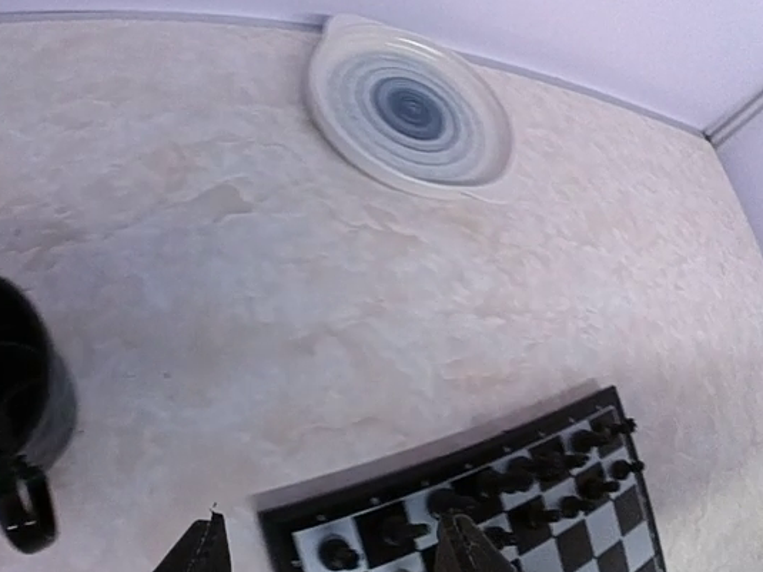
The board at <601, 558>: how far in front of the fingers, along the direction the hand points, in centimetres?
That'd be 10.7 centimetres.
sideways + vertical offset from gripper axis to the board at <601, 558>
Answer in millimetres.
It's 190 millimetres right and 202 millimetres down.
